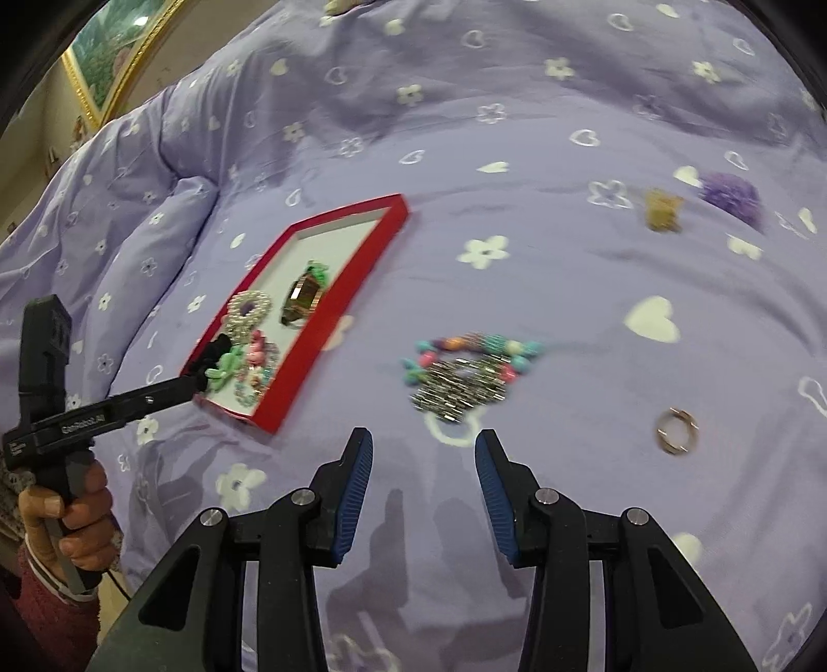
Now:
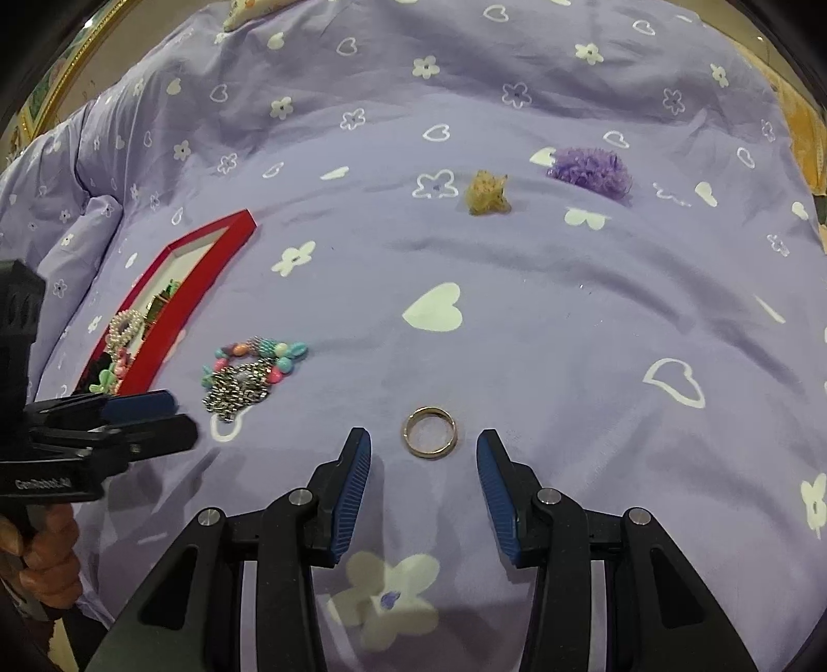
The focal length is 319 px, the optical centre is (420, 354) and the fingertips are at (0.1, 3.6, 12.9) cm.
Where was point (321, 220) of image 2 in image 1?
[501, 215]
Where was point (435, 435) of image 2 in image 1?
[679, 435]
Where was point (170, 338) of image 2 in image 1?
[330, 324]
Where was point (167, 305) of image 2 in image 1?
[326, 289]
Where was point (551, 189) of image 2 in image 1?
[707, 212]
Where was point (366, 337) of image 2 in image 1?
[597, 342]
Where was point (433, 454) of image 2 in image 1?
[684, 450]
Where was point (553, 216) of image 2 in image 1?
[718, 241]
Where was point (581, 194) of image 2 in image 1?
[730, 220]
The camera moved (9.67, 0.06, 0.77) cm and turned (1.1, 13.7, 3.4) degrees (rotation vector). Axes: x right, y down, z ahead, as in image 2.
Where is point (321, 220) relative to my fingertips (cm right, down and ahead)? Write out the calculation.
Same point in image 1: (501, 215)
Lens distortion: too large to triangulate
Estimated depth ~ 27.8 cm
Right of the camera ~ -9.5 cm
Down from the camera ~ -13.0 cm
From the fingertips = (right, down, depth) - fingertips = (-9.5, -13.0, 27.8) - (0.1, 3.6, 12.9) = (-9.6, -16.6, 14.9) cm
Between the fingers? no
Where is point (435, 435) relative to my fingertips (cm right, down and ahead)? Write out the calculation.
Same point in image 1: (679, 435)
Lens distortion: too large to triangulate
Estimated depth ~ 13.7 cm
Right of the camera = (x - centre x) * depth / focal length = (435 - 420) * 13.7 / 319 = 0.6 cm
Down from the camera = (y - centre y) * depth / focal length = (435 - 354) * 13.7 / 319 = 3.5 cm
From the fingertips = (right, down, depth) - fingertips = (0.6, 3.5, 13.7) - (0.1, 3.6, 12.9) = (0.5, -0.1, 0.8) cm
Between the fingers? maybe
